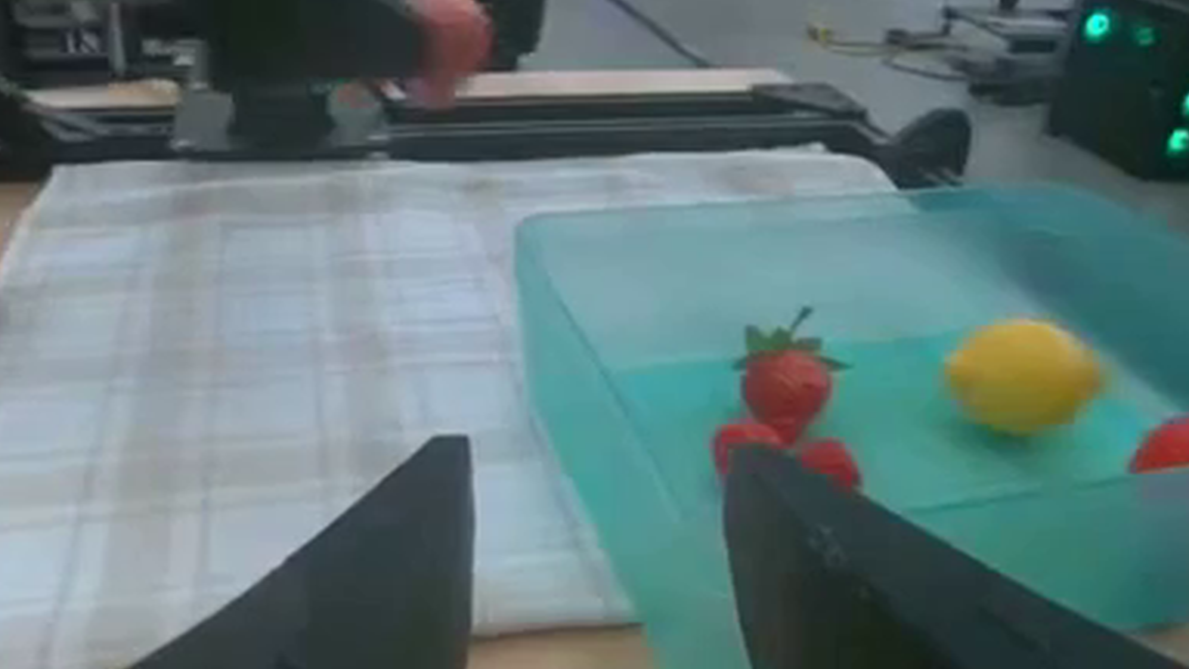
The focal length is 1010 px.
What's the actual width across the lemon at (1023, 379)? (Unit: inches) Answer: 1.7
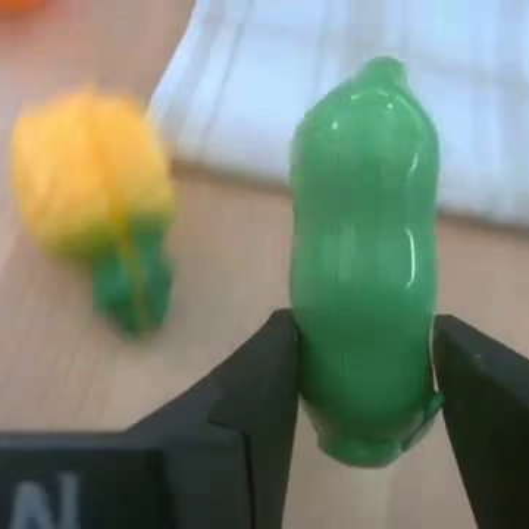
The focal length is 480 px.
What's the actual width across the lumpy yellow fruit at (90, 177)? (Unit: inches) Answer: 1.8
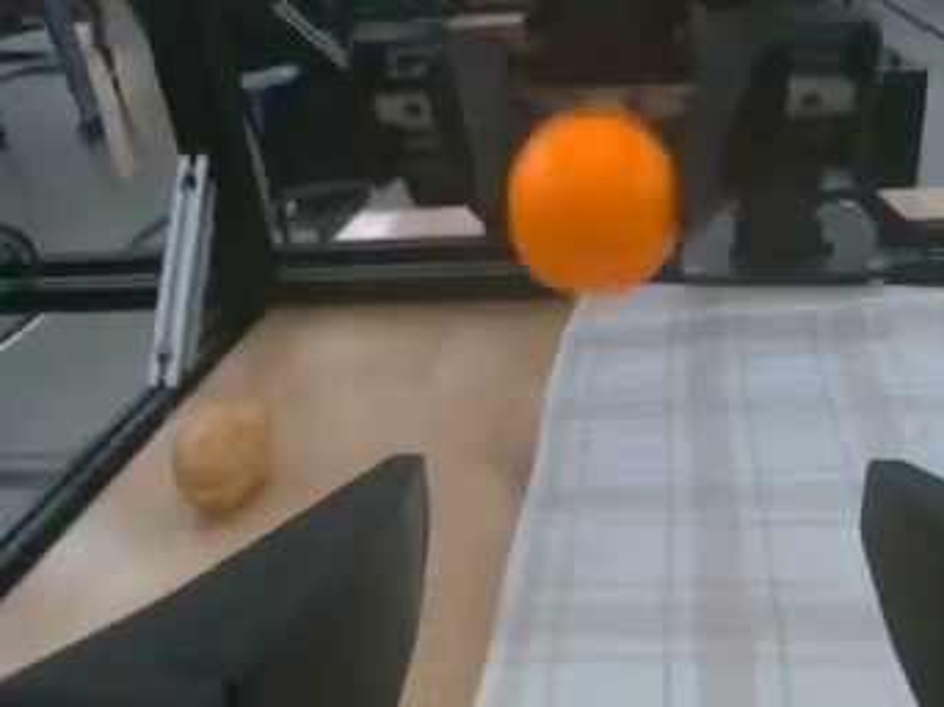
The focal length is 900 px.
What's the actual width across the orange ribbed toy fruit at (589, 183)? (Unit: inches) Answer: 1.9
